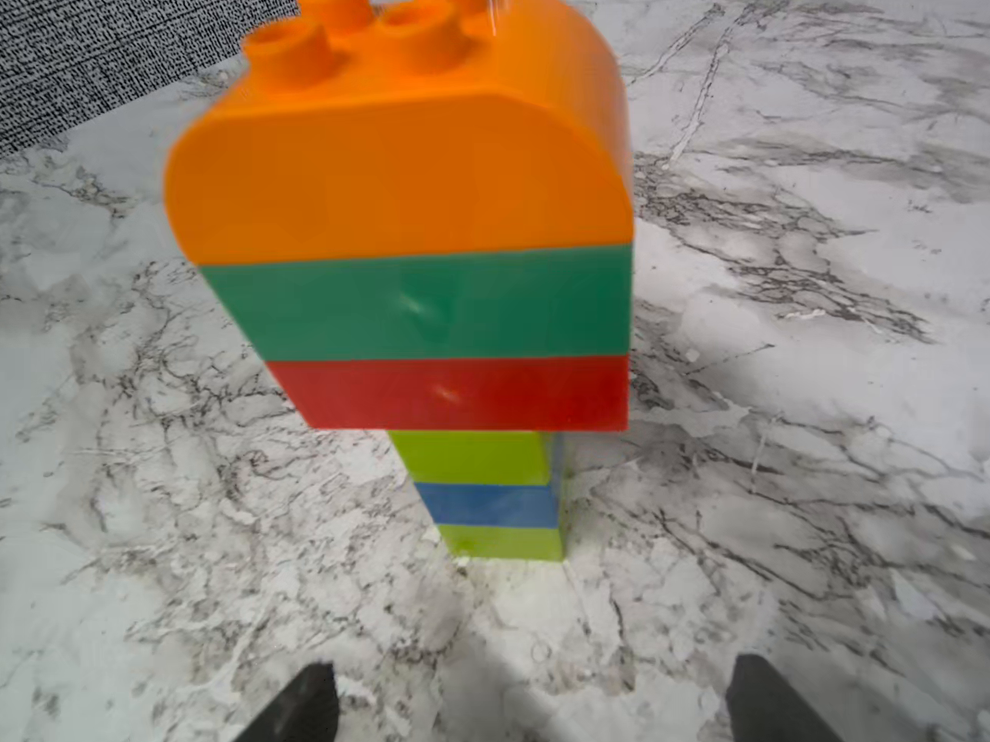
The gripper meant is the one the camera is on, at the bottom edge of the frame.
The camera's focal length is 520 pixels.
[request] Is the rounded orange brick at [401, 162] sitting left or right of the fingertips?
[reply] Left
